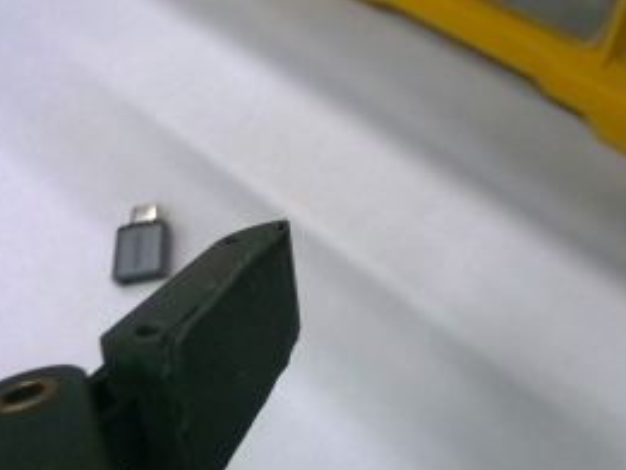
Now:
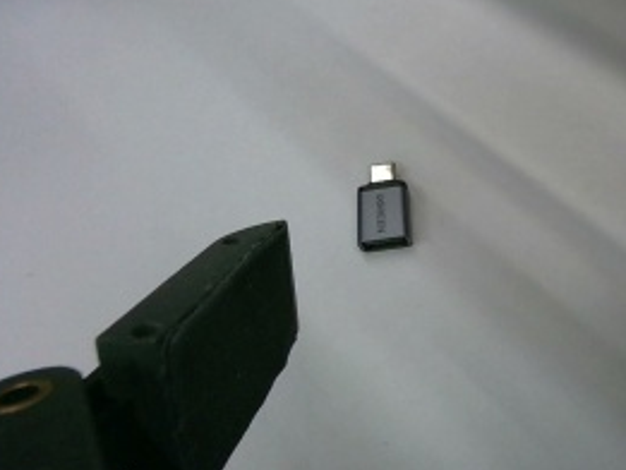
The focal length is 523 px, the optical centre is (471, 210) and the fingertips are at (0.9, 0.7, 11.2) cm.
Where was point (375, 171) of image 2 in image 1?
[137, 212]
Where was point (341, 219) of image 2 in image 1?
[99, 257]
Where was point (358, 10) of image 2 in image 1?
[136, 67]
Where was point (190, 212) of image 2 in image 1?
out of view
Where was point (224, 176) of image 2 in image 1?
out of view
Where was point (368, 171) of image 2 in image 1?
[130, 213]
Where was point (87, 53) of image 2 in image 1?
out of view
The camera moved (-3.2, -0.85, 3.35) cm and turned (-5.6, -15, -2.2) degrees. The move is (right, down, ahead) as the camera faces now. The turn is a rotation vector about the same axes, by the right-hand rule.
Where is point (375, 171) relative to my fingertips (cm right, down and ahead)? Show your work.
Same point in image 1: (137, 212)
Lens distortion: small
With the camera's turn undone = (137, 212) rotated by (5.6, 15, 2.2) degrees = (305, 154)
Disparity in x = 305 - 375 = -70 px
Pixels from centre = 305 - 471 = -166 px
Depth = (focal length * move right - pixels from centre * move ahead) / disparity = (523 * (-3.2) - (-166) * 3.35) / (-70) = (-1673.6 - (-556.1)) / (-70) = -1117.5 / (-70) = 16.0 cm
Right of the camera = (x - centre x) * depth / focal length = (375 - 471) * 16.0 / 523 = -2.9 cm
Down from the camera = (y - centre y) * depth / focal length = (171 - 210) * 16.0 / 523 = -1.2 cm
From the fingertips = (right, down, depth) - fingertips = (-2.9, -1.2, 16.0) - (0.9, 0.7, 11.2) = (-3.8, -1.9, 4.8) cm
If I closed now, would that point be between the fingertips? no
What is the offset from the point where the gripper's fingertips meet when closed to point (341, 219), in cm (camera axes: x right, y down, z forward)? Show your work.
Same point in image 1: (99, 257)
Lens distortion: small
With the camera's turn undone = (99, 257) rotated by (5.6, 15, 2.2) degrees = (277, 193)
Disparity in x = 277 - 341 = -64 px
Pixels from centre = 277 - 471 = -194 px
Depth = (focal length * move right - pixels from centre * move ahead) / disparity = (523 * (-3.2) - (-194) * 3.35) / (-64) = (-1673.6 - (-649.9)) / (-64) = -1023.7 / (-64) = 16.0 cm
Right of the camera = (x - centre x) * depth / focal length = (341 - 471) * 16.0 / 523 = -4.0 cm
Down from the camera = (y - centre y) * depth / focal length = (219 - 210) * 16.0 / 523 = 0.3 cm
From the fingertips = (right, down, depth) - fingertips = (-4.0, 0.3, 16.0) - (0.9, 0.7, 11.2) = (-4.9, -0.4, 4.8) cm
If I closed now, would that point be between the fingertips? no
